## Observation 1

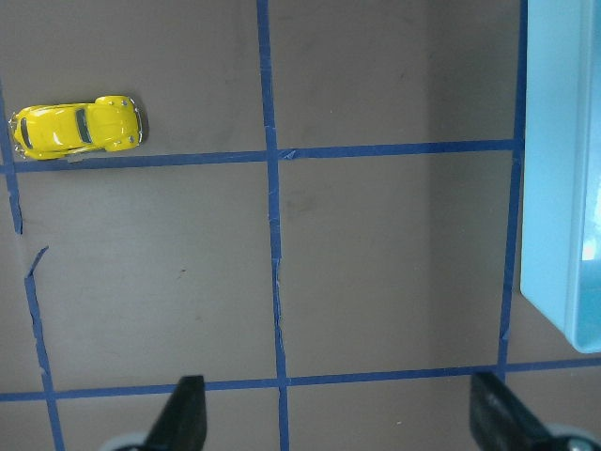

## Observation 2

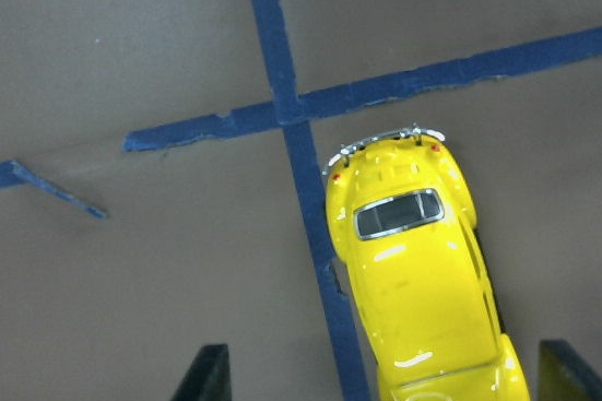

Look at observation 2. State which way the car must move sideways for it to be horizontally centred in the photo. left
